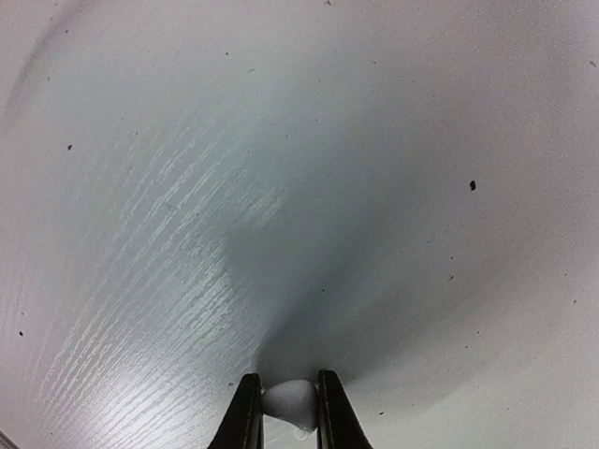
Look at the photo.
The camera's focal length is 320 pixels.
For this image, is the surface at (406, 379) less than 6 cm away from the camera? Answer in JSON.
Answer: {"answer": false}
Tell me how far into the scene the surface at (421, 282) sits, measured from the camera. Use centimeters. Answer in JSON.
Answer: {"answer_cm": 8.2}
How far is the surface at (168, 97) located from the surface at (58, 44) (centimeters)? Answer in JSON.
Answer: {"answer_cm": 4.6}
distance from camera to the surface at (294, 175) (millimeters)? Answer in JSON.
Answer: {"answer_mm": 77}
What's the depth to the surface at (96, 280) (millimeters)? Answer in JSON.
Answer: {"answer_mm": 90}
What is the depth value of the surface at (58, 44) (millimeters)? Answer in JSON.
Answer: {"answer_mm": 69}
